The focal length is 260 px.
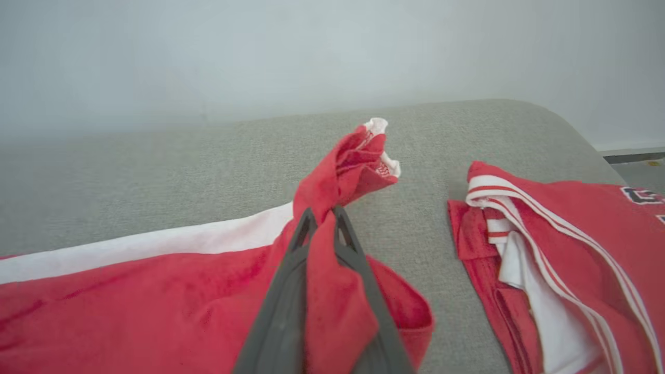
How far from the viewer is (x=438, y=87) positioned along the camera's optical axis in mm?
472

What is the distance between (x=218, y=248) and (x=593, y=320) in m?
0.24

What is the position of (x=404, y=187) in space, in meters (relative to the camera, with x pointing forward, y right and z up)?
(0.229, 0.065, 0.018)

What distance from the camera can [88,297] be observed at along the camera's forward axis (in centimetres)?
16.6

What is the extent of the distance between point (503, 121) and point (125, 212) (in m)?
0.42

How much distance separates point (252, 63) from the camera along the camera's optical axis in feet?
1.34

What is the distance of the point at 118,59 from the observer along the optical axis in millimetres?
380

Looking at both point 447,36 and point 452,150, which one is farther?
point 447,36

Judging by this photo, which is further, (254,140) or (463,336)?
(254,140)

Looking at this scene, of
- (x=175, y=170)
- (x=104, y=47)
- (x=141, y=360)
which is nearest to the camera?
(x=141, y=360)

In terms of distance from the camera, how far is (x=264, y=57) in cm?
40.3

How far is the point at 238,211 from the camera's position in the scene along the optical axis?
21.7 centimetres

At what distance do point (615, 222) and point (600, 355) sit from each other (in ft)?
0.32

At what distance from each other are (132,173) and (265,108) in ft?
0.91

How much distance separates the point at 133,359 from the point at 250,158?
7.21 inches

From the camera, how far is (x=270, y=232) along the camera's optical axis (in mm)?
196

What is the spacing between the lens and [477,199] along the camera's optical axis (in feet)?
0.57

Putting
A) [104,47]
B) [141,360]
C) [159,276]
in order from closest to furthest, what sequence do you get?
[141,360] < [159,276] < [104,47]

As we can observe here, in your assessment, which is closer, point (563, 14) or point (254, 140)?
point (254, 140)

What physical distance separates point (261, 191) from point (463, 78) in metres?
0.45

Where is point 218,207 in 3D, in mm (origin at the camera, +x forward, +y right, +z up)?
(221, -100, -1)

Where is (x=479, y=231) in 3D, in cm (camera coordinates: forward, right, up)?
(17.9, 10.5, -1.8)

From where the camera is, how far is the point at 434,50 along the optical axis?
0.42 metres
